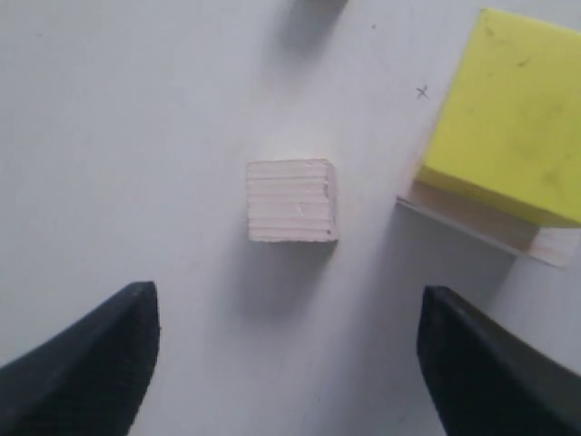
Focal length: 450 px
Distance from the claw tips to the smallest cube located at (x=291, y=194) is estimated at 0.147 meters.
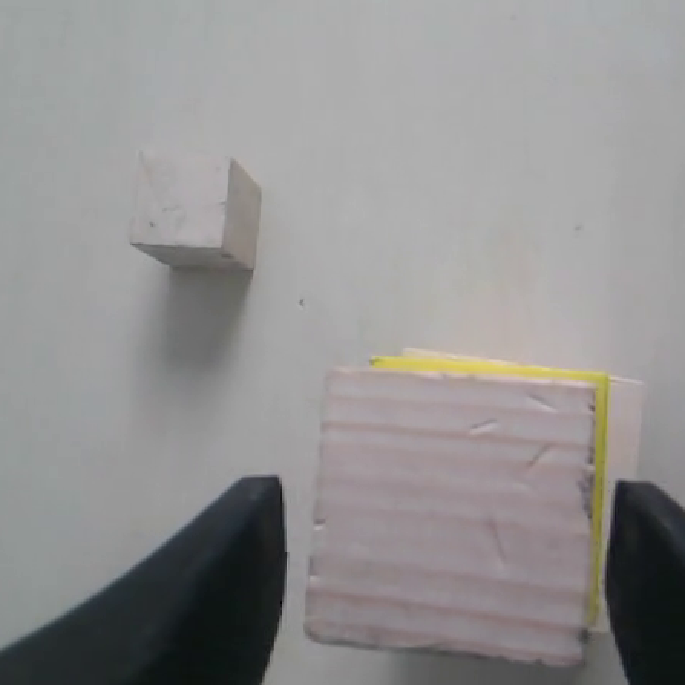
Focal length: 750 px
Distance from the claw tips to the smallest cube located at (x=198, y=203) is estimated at 0.227 meters.
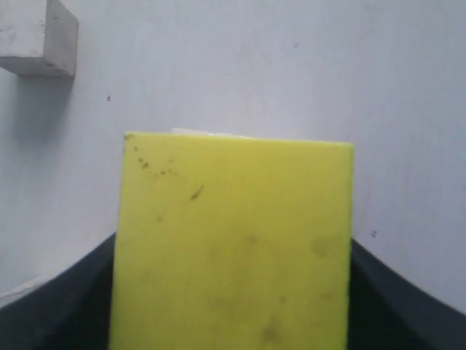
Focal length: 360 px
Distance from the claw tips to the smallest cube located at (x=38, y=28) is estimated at 0.174 meters.
